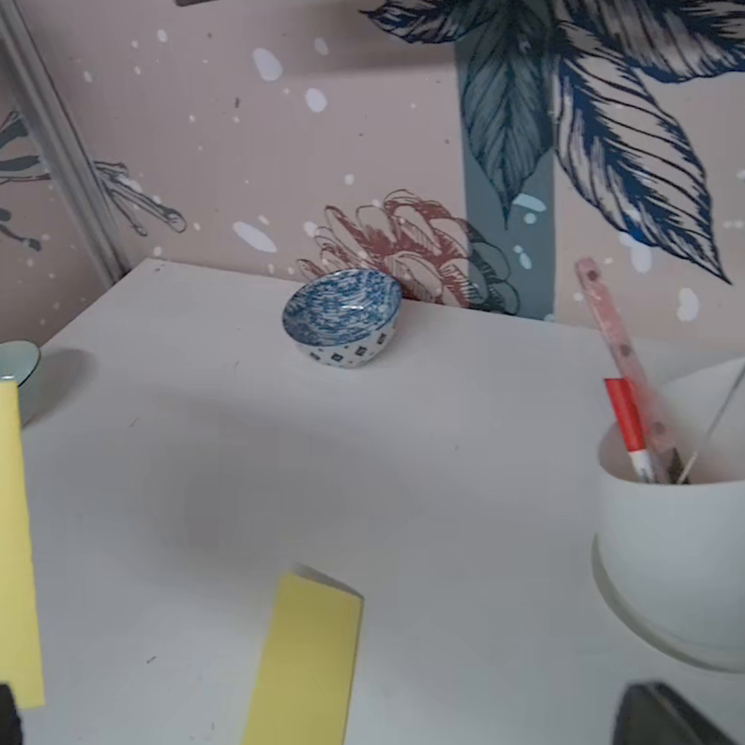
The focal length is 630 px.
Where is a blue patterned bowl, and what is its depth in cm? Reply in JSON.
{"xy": [342, 310], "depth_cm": 66.5}
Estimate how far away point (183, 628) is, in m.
0.46
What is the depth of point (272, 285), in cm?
78.6
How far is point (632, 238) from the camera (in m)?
0.56
